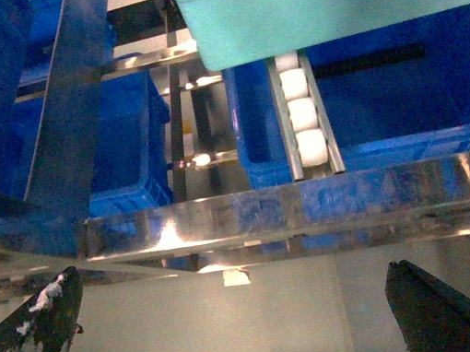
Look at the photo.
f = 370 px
<question>Needed: the hand-frame displacement taking the fingertips to the bin at x=315, y=6. Use millimeters.</question>
<answer>82 millimetres right, 49 millimetres up and 250 millimetres forward.</answer>
